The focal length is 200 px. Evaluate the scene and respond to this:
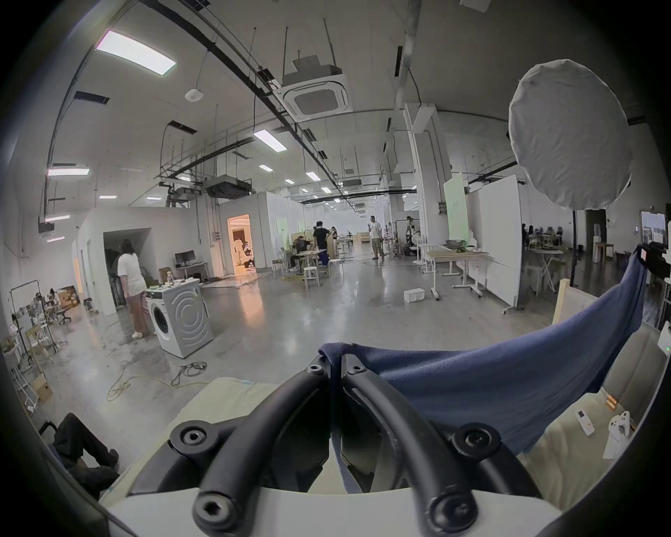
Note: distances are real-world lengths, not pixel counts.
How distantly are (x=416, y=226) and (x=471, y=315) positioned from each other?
5040mm

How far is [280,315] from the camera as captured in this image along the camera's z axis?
10.228 feet

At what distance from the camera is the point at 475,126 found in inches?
177.97

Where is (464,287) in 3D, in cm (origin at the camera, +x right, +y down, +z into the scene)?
(240.5, 34.7, 319.9)

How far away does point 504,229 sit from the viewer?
211.8 centimetres

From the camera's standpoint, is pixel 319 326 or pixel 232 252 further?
pixel 232 252

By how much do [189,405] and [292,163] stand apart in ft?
24.670

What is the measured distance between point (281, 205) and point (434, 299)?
6340 millimetres

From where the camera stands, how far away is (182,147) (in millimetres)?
4285

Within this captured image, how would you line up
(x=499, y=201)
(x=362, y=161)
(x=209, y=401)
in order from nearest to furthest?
(x=209, y=401)
(x=499, y=201)
(x=362, y=161)

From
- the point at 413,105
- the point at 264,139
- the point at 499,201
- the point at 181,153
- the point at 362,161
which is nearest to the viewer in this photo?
the point at 499,201

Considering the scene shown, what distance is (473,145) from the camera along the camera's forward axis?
4821 millimetres

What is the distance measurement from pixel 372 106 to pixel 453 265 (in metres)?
4.919

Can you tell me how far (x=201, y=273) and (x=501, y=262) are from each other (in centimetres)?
815.4

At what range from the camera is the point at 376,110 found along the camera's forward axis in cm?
456.8

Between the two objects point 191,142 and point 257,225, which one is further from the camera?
point 257,225

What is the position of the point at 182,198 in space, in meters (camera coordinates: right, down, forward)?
(-5.374, -2.503, 5.361)

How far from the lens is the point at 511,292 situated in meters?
2.019

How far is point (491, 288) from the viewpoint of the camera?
8.519ft

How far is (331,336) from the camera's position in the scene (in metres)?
2.301

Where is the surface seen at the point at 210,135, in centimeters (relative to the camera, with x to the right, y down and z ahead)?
(-356.2, -382.5, 408.7)

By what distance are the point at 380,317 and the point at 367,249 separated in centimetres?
456.4
